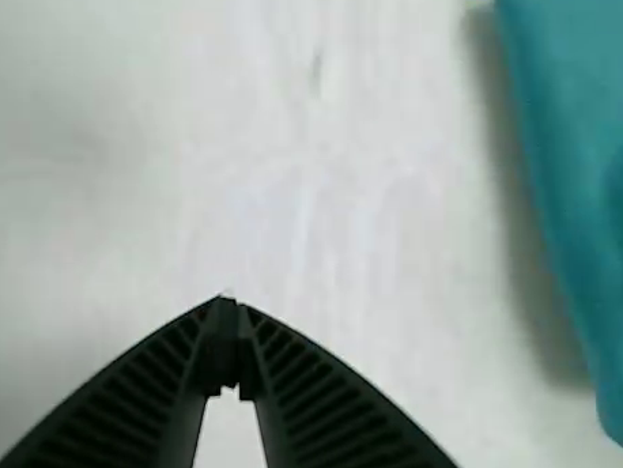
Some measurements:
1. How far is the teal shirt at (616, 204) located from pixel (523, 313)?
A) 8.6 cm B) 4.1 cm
B
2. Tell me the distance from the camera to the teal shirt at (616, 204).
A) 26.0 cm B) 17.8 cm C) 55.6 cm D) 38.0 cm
B
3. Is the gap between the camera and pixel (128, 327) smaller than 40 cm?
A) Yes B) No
A
